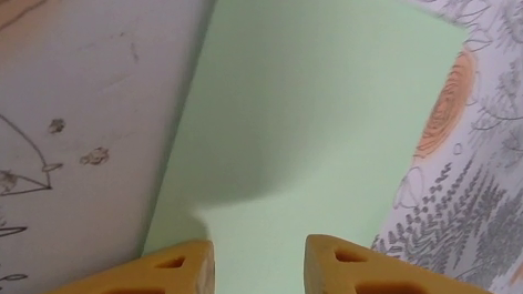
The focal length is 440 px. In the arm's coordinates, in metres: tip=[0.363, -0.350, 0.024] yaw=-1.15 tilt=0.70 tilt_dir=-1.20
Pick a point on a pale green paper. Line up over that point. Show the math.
Pale green paper: pixel (322, 72)
Spot straight below the gripper: (228, 230)
Error right in the image ≈ 0.027 m
Error up in the image ≈ 0.032 m
Image right, in the arm's axes = (cos(yaw), sin(yaw)) = (cos(-1.15), sin(-1.15)) = (0.408, -0.913)
Image up, in the arm's axes = (-sin(yaw), cos(yaw)) = (0.913, 0.408)
Move = error right × image right + error up × image up = 0.027 × (0.408, -0.913) + 0.032 × (0.913, 0.408) = (0.040, -0.012) m
New position = tip + move = (0.363, -0.350) + (0.040, -0.012) = (0.403, -0.362) m
Distance to move = √(0.040² + (-0.012)²) = 0.042 m
Already lined up (within 0.02 m)? 0.042 ≥ 0.02, so no
